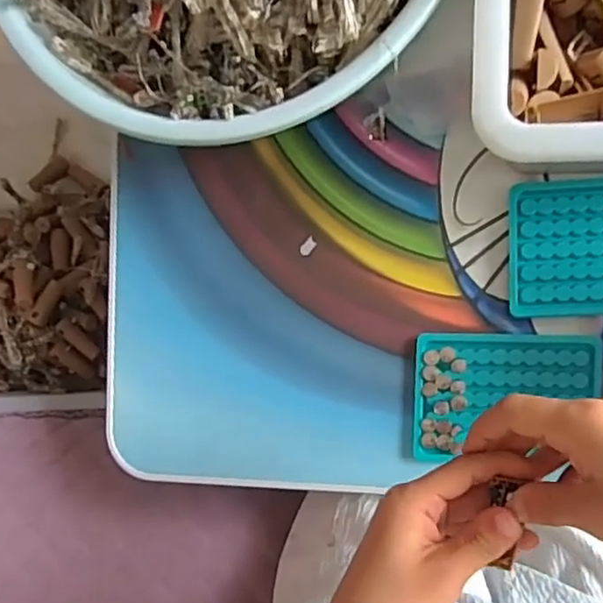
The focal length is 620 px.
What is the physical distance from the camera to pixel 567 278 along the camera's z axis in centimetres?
44.6

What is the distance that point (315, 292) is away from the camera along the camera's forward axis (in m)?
0.498

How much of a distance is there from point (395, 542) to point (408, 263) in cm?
24.6

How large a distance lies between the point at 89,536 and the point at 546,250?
47.6 cm

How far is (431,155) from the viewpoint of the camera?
49.0 centimetres

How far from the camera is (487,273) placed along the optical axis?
0.467m

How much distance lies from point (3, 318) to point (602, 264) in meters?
0.575

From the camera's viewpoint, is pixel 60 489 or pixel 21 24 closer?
pixel 21 24

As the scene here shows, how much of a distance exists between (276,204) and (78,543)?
0.368m

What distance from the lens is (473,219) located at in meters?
0.477

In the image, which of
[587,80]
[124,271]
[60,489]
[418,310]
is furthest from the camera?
[60,489]

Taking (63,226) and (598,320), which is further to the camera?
(63,226)

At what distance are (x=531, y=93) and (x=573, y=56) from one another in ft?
0.124

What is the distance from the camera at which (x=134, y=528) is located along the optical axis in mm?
566

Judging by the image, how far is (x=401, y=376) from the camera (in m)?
0.469

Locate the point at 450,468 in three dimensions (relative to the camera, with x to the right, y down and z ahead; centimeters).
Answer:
(7.4, 8.4, 29.5)

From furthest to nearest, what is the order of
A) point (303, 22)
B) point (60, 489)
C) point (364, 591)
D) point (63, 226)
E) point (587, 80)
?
point (63, 226) > point (60, 489) > point (303, 22) > point (587, 80) > point (364, 591)

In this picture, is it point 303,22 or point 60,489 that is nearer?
point 303,22

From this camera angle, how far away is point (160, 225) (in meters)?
0.522

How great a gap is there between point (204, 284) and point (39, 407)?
0.268 m

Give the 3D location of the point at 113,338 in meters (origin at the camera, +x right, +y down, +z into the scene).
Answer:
(-0.153, 0.036, 0.523)

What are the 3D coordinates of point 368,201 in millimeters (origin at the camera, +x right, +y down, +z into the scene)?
(53, -72, 499)

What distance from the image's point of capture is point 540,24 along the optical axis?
38.6cm
